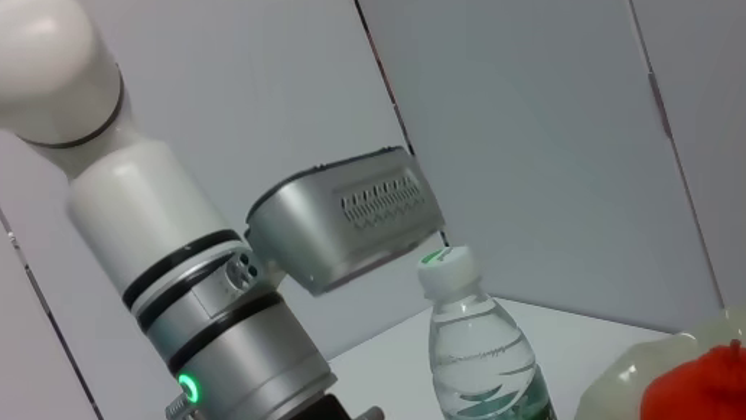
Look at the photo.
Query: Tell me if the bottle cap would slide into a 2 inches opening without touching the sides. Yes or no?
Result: Yes.
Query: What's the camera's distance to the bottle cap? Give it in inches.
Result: Around 18.1 inches.
